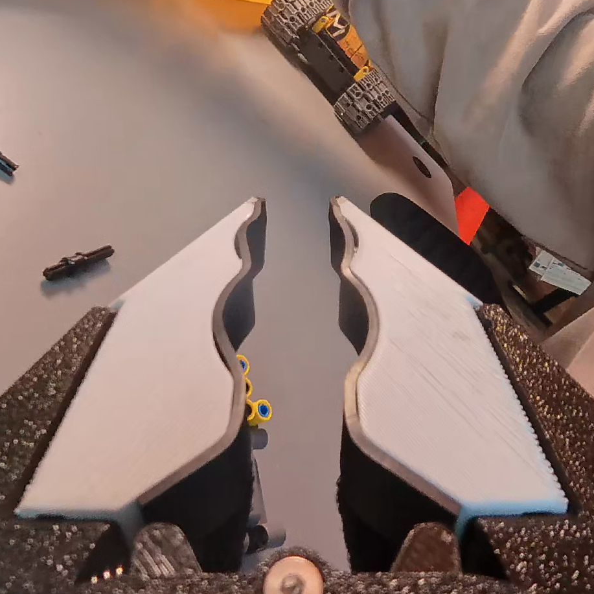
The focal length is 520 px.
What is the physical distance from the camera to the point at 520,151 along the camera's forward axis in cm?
42.2

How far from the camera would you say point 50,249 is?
0.194 m

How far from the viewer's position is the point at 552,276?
2.814 m

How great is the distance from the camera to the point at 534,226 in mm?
461

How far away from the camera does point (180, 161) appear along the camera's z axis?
283mm

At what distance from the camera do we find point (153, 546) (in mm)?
61

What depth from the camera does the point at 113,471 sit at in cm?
7.0

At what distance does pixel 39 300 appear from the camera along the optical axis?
18.0 cm
